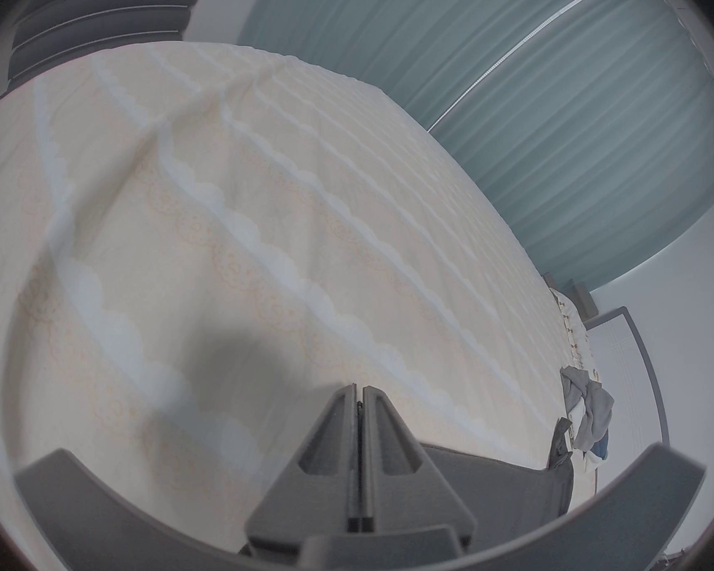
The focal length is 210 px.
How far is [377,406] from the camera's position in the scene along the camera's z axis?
0.253 ft

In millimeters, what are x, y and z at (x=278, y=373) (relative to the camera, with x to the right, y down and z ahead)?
(-35, 39, 88)

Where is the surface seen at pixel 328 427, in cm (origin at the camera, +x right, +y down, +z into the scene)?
(-1.0, 4.8, 6.5)

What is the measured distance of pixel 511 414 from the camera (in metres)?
0.18

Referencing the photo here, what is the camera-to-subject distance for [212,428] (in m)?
0.06

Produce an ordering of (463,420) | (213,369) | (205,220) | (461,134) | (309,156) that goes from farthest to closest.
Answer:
(461,134) > (309,156) > (463,420) > (205,220) > (213,369)

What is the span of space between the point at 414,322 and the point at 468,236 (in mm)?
261

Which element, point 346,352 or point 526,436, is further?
point 526,436

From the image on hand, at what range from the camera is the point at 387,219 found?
19.8 centimetres

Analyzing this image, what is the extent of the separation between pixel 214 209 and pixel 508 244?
2.500 ft

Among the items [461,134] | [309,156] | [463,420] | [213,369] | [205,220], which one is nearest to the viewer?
[213,369]

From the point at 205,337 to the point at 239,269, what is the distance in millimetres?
36

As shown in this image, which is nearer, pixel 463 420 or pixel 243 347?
pixel 243 347

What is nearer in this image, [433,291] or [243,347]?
[243,347]

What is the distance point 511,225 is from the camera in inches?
46.92

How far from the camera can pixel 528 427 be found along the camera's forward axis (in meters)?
0.20

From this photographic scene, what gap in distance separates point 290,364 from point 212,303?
0.145ft

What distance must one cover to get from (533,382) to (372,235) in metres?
0.34

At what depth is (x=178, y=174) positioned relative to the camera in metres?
0.10

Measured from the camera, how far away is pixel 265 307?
0.10 m

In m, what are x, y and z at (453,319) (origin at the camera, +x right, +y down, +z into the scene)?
(0.090, 0.032, 0.189)

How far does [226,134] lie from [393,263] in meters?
0.17

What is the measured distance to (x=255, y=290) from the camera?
9.8 cm
